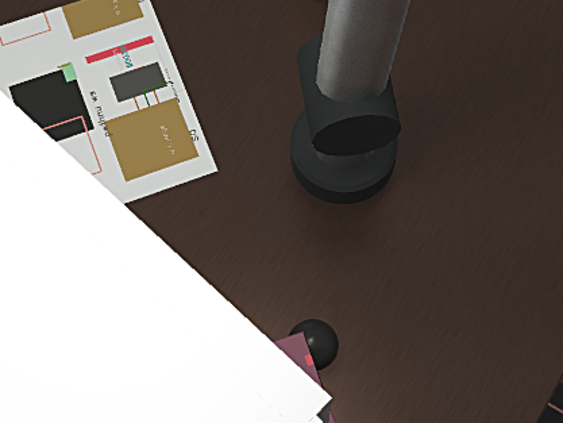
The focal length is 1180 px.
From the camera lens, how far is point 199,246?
3.349ft

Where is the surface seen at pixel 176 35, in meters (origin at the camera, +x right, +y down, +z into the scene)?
(-0.097, -0.163, 1.099)

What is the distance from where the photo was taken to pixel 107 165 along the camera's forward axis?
41.35 inches

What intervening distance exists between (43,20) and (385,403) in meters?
0.47

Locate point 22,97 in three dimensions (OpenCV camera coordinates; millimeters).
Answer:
(-234, -102, 1076)

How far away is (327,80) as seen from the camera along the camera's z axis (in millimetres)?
883

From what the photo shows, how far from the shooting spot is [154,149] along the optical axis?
1056 mm

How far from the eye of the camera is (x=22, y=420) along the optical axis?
0.41 meters

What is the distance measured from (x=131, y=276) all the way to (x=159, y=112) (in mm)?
654

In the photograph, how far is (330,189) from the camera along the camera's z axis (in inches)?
39.56

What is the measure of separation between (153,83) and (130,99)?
0.085 feet

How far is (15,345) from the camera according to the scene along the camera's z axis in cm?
41.9

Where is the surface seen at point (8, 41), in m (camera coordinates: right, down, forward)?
(-0.251, -0.157, 1.098)

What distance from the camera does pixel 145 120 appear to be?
106.6 centimetres

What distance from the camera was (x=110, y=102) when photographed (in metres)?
1.07
